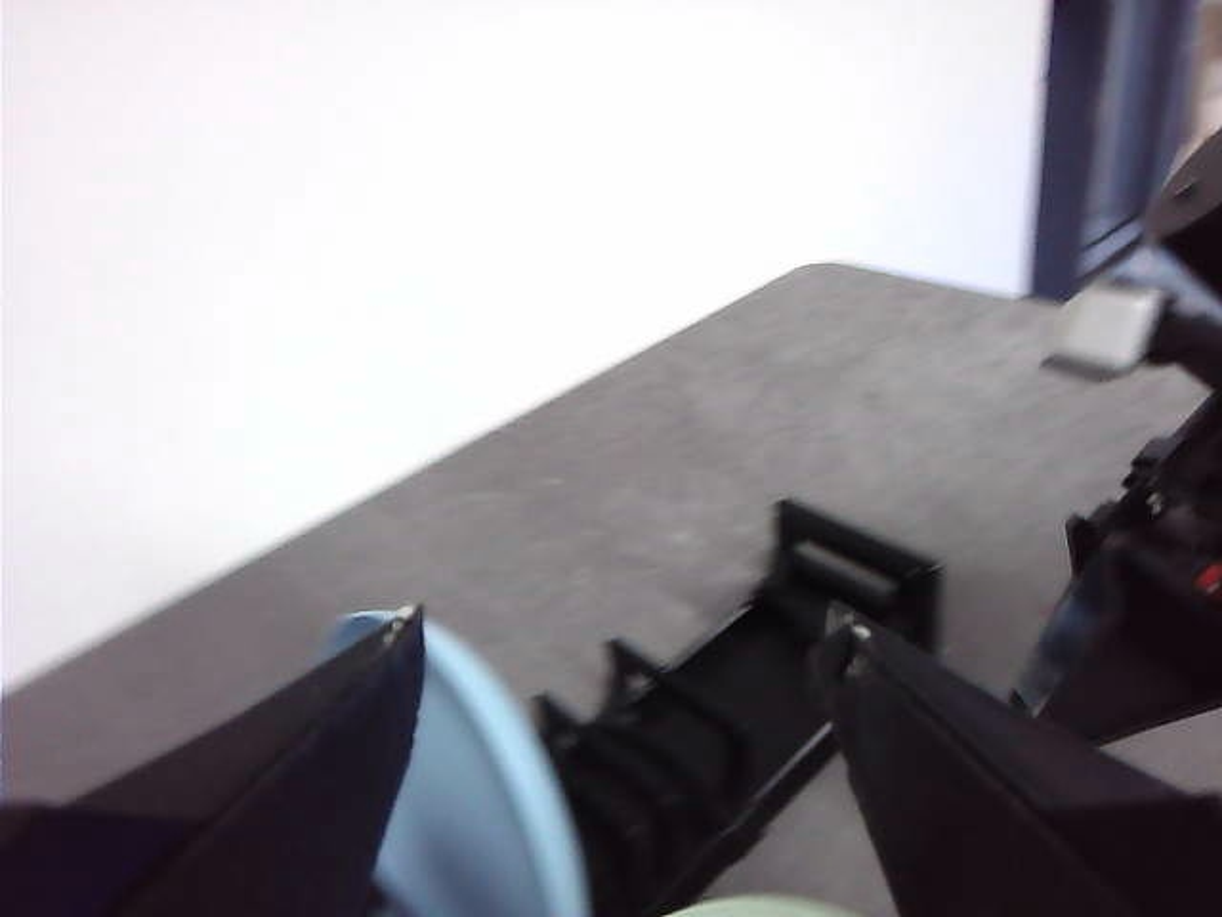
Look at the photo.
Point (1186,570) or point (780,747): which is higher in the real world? Point (1186,570) is higher.
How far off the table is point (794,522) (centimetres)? Its height is 7 cm.
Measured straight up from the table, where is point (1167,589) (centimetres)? Its height is 20 cm.
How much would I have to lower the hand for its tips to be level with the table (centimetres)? I'd estimate 35 cm.
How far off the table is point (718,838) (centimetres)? Its height is 3 cm.
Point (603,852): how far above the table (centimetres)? Its height is 4 cm.
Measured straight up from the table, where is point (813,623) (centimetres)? It's 2 cm up.
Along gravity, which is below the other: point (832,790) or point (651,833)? Point (832,790) is lower.
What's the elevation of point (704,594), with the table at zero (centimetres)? It's 0 cm up.
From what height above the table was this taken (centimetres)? It's 44 cm up.
